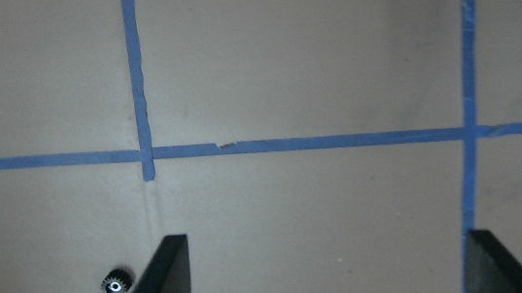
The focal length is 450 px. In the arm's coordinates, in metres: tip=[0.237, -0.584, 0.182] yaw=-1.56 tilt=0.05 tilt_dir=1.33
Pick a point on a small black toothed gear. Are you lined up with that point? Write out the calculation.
Small black toothed gear: at (117, 282)
Spot straight below the gripper: (318, 131)
Gap right in the image ≈ -0.163 m
Gap up in the image ≈ -0.123 m
Image right, in the arm's axes = (cos(yaw), sin(yaw)) = (cos(-1.56), sin(-1.56)) = (0.011, -1.000)
Image up, in the arm's axes = (-sin(yaw), cos(yaw)) = (1.000, 0.011)
Move = gap right * image right + gap up * image up = -0.163 * (0.011, -1.000) + (-0.123) * (1.000, 0.011) = (-0.125, 0.162) m
Goal = tip + move = (0.237, -0.584) + (-0.125, 0.162) = (0.112, -0.422) m
Length of the move = sqrt((-0.125)^2 + 0.162^2) = 0.205 m
Lined up (within 0.02 m)? 0.205 >= 0.02, so no
